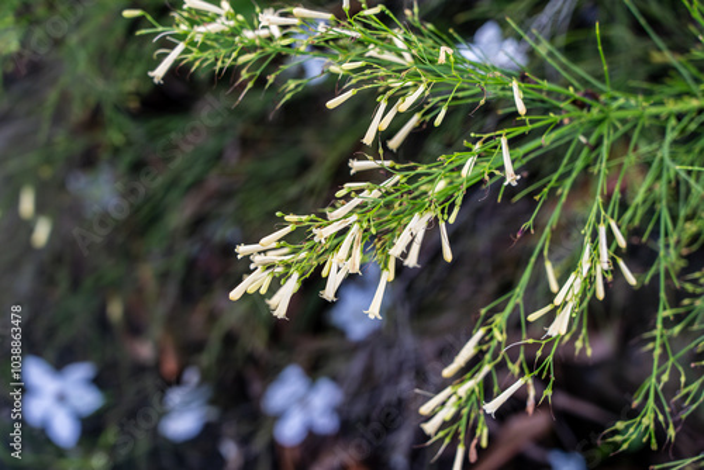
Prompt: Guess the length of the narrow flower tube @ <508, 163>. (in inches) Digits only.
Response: 0.9

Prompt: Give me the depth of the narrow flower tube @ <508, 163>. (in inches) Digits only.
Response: 17.8

